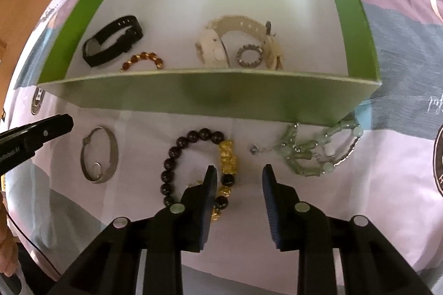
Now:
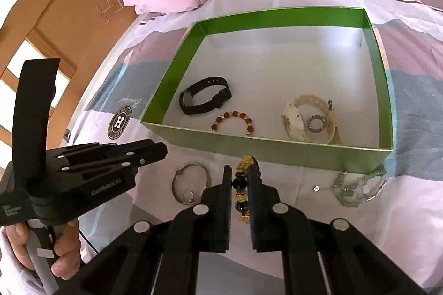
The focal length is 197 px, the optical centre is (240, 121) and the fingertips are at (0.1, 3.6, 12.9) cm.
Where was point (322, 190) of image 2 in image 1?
[262, 152]
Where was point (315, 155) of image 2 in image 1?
[247, 98]
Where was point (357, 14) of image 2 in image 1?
out of view
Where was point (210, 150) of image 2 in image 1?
[116, 106]
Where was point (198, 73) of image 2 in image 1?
[109, 17]
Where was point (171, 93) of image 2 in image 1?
[74, 43]
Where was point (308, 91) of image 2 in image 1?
[237, 13]
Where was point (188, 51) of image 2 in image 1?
out of view
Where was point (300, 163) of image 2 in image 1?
[225, 112]
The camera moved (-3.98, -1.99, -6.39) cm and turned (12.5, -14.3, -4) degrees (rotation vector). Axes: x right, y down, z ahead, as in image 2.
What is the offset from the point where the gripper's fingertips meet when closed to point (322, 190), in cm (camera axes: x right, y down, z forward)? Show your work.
In image 1: (262, 152)
Lens distortion: too large to triangulate
Estimated depth ≈ 18.7 cm
Right of the camera ≈ 8.6 cm
Down from the camera ≈ 7.3 cm
Offset = (right, down, depth) - fingertips = (8.6, 7.3, 18.7) - (0.1, 3.6, 12.9) = (8.5, 3.7, 5.8) cm
If I closed now, would that point be between the fingertips? no
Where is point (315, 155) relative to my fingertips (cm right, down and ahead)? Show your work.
In image 1: (247, 98)
Lens distortion: too large to triangulate
Estimated depth ≈ 16.4 cm
Right of the camera ≈ 6.7 cm
Down from the camera ≈ 3.0 cm
Offset = (right, down, depth) - fingertips = (6.7, 3.0, 16.4) - (0.1, 3.6, 12.9) = (6.6, -0.6, 3.5) cm
If I closed now, would that point be between the fingertips? no
